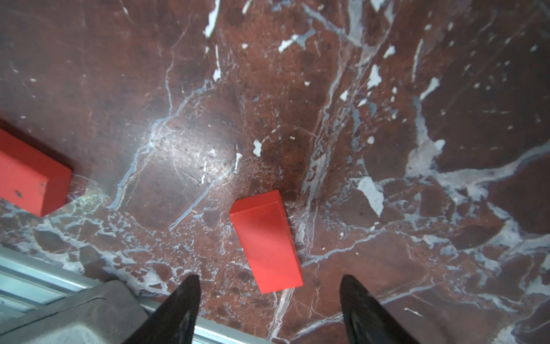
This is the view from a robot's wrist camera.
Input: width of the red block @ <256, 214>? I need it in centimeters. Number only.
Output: 3.0
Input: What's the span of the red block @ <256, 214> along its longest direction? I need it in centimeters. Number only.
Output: 6.2
